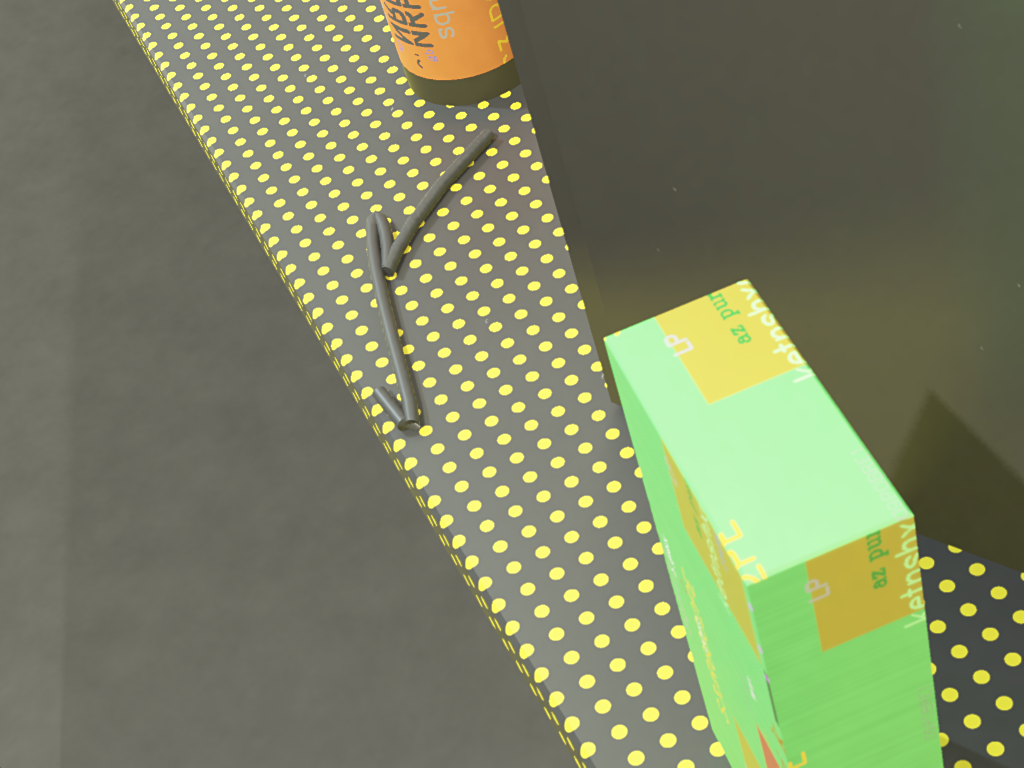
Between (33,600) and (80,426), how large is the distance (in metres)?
0.245

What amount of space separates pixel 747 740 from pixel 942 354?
128 mm

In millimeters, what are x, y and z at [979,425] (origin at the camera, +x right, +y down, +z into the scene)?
(140, 12, 534)

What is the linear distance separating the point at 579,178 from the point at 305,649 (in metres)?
1.197

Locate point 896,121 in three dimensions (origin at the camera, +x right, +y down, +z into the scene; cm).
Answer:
(10.1, -6.9, 46.7)

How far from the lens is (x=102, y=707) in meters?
1.711

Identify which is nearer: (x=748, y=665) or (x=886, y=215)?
(x=748, y=665)

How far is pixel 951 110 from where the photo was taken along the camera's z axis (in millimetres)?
453

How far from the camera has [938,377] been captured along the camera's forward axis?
0.530m

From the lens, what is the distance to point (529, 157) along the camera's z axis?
0.785 metres

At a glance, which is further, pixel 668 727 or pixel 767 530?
pixel 668 727

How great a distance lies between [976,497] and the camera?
56.0cm

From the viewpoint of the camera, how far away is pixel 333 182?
31.71 inches

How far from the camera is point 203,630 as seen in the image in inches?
68.87

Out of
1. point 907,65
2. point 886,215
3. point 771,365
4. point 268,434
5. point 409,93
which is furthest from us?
point 268,434

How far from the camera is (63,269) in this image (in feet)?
7.269

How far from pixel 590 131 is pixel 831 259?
0.085 m
